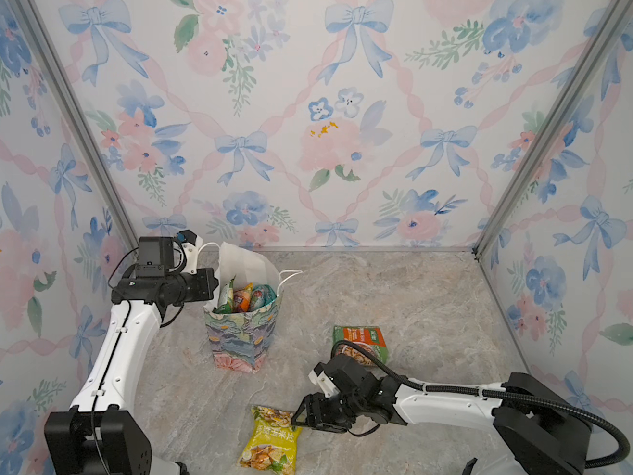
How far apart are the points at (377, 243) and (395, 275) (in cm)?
15.4
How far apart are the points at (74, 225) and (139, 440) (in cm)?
68.9
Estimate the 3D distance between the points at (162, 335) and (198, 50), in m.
0.72
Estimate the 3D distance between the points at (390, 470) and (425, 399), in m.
0.33
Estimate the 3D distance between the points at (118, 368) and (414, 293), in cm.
90.7
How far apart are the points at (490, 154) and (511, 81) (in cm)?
19.6
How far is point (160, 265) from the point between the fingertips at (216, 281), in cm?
21.8
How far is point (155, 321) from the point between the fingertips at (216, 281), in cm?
28.5
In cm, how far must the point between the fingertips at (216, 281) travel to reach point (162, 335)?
30.9
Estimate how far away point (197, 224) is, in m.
1.19
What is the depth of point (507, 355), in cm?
98.0
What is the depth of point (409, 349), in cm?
99.4
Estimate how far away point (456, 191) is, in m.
1.09
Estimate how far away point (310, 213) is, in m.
1.16
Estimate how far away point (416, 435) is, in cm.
84.9
